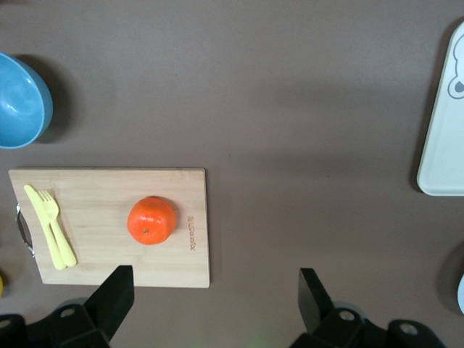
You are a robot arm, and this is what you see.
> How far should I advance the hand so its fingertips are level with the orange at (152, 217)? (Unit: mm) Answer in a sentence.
In the gripper's forward direction, the gap from the tips to the orange at (152, 217) measures 265 mm.
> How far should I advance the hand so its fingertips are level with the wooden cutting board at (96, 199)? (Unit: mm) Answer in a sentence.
In the gripper's forward direction, the gap from the tips to the wooden cutting board at (96, 199) measures 317 mm.
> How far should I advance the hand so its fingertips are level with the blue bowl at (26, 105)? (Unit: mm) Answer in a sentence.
In the gripper's forward direction, the gap from the tips to the blue bowl at (26, 105) measures 276 mm.
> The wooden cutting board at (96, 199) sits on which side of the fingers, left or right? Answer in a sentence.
With the gripper as reference, the wooden cutting board at (96, 199) sits to the left.
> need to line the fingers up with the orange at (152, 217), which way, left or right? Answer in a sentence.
Relative to the gripper, the orange at (152, 217) is on the left.
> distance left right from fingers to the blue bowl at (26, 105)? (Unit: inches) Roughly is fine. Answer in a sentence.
Lining my fingers up with the blue bowl at (26, 105) takes a sideways move of 12 in to the left.
